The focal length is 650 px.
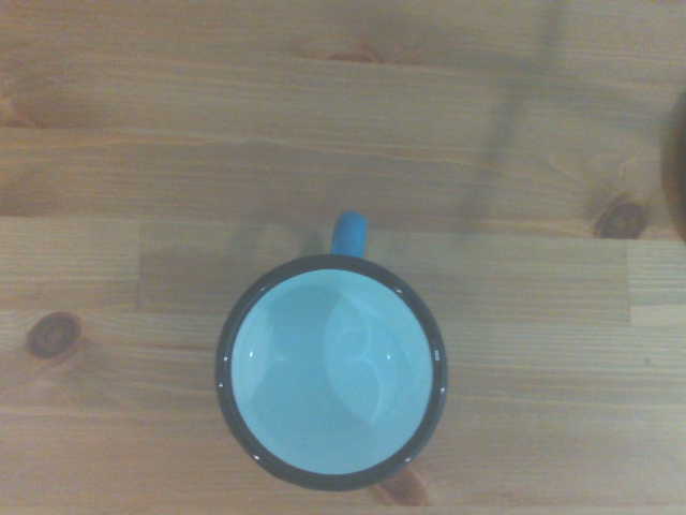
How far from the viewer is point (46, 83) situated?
335 millimetres

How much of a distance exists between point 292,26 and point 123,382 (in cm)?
20.5

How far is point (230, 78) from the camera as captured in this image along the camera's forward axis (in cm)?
34.5

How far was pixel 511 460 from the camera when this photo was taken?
13.09 inches

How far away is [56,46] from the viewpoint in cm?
33.8

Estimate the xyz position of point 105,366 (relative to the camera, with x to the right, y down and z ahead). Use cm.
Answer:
(-11.5, 5.0, 32.0)

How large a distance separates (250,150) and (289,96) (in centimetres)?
3.7

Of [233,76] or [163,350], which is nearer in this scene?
[163,350]

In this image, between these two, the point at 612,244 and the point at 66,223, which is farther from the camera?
the point at 612,244

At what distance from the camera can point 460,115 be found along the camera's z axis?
354 millimetres

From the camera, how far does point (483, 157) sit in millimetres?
352

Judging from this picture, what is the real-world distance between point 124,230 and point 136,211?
11 mm

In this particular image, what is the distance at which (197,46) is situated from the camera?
345 mm

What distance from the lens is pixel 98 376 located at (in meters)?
0.319

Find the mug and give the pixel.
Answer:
(331, 377)

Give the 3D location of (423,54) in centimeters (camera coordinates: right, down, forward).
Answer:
(4.6, -11.6, 35.7)

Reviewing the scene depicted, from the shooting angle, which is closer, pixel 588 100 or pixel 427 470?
pixel 427 470

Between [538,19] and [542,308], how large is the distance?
6.36 inches
